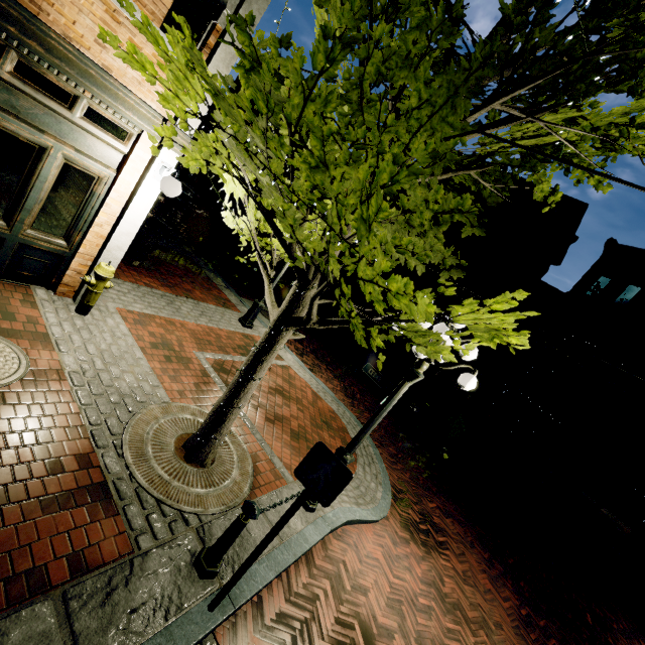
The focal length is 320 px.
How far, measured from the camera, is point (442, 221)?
2.73m

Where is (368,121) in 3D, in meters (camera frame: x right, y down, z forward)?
(0.38, -1.66, 2.66)

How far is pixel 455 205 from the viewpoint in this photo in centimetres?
262

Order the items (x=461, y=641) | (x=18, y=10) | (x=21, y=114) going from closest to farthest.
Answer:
1. (x=18, y=10)
2. (x=21, y=114)
3. (x=461, y=641)

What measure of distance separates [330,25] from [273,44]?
0.35 metres

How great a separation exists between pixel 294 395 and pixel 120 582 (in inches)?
209

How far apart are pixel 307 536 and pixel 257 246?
404 centimetres

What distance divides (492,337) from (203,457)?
3.76 meters

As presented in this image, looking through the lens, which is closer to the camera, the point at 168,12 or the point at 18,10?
the point at 18,10

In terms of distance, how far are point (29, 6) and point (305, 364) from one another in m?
9.16

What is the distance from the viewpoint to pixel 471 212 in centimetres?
259

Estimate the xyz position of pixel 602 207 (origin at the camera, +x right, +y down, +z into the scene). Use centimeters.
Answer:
(6330, -2612, 7300)

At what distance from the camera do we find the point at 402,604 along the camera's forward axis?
467 cm

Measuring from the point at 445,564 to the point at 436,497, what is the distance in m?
2.45

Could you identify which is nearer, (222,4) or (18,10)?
(18,10)

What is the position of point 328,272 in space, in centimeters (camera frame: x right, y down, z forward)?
(5, -42, 272)

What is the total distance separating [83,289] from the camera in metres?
5.46

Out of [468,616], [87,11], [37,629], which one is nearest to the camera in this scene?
[37,629]

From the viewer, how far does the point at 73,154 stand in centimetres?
455

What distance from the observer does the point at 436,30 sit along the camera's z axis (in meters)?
2.18

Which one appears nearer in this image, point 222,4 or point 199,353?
point 222,4

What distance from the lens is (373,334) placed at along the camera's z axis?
88.5 inches

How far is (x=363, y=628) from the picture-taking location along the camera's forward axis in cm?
395
